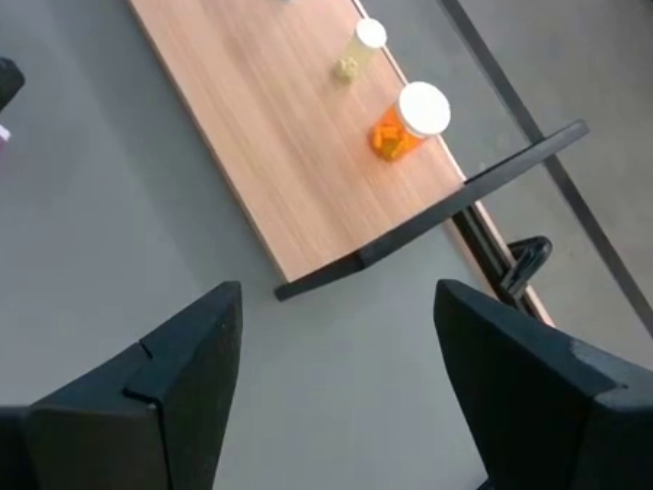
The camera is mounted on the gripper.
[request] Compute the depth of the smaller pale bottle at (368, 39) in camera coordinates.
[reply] 14.8 inches
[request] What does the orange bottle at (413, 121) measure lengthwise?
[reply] 2.9 inches
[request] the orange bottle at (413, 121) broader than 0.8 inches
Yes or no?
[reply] yes
